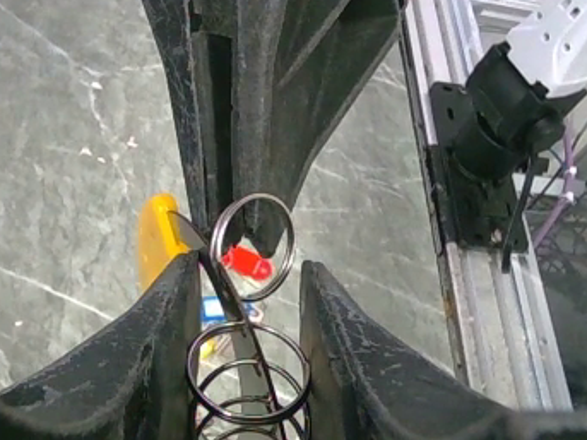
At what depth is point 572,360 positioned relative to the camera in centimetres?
65.3

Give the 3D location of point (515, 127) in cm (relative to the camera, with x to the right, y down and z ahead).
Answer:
(18.6, -7.8, 56.8)

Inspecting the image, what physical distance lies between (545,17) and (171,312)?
1.625ft

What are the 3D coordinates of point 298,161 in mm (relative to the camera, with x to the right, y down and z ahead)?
(1, -14, 154)

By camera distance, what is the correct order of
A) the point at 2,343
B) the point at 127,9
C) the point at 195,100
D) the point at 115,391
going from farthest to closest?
the point at 127,9, the point at 2,343, the point at 195,100, the point at 115,391

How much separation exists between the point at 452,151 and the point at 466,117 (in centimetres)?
5.8

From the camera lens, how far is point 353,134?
0.669 meters

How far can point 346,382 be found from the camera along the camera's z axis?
0.089 metres

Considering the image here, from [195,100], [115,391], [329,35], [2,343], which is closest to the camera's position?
[115,391]

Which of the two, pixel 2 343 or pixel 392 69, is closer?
pixel 2 343

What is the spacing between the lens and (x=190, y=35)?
138 mm

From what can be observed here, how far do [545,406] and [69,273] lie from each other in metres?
0.402

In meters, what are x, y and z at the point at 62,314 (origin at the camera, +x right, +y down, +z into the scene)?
(-0.176, 0.071, 0.506)

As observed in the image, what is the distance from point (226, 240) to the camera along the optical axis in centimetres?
14.7

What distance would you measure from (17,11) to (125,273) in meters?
0.308

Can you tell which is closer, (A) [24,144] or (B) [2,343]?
(B) [2,343]

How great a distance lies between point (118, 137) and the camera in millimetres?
599

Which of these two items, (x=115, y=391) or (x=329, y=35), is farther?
(x=329, y=35)

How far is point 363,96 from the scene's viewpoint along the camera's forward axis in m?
0.699

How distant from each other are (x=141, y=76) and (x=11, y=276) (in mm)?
236

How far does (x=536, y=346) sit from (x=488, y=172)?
166mm

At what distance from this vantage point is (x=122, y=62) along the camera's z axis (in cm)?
64.4

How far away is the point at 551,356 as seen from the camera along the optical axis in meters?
0.592
